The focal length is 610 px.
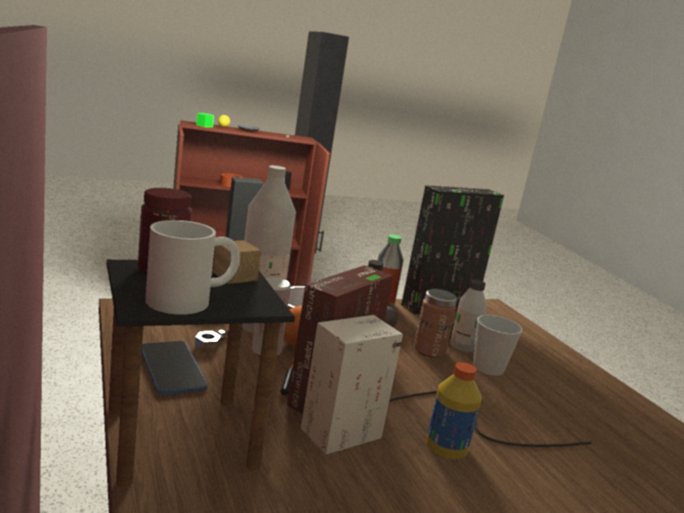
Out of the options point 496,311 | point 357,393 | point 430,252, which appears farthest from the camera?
point 496,311

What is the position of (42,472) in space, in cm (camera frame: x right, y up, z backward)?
(-85.5, -61.6, -174.7)

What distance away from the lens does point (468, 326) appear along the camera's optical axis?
1216 mm

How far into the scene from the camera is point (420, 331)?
1179 millimetres

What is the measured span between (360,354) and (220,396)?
25.8 centimetres

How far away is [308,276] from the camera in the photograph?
2.928 m

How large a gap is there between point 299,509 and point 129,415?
0.748ft

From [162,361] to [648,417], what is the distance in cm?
84.8

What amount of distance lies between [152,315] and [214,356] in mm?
405

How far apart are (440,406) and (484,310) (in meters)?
0.393

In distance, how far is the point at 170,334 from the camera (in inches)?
43.25

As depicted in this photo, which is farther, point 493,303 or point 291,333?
point 493,303

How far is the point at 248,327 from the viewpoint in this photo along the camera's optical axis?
1160 millimetres

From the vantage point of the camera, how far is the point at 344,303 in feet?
2.857

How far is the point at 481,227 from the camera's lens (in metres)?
1.383

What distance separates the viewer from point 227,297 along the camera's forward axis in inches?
29.10

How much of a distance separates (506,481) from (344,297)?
13.32 inches

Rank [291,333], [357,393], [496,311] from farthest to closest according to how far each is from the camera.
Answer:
1. [496,311]
2. [291,333]
3. [357,393]

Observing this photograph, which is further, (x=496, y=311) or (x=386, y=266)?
(x=496, y=311)

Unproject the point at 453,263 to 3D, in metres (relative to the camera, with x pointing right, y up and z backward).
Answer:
(0.252, -0.016, -1.382)

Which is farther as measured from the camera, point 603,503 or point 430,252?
point 430,252

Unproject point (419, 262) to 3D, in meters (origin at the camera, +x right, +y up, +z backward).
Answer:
(0.172, -0.012, -1.359)

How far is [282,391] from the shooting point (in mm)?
958
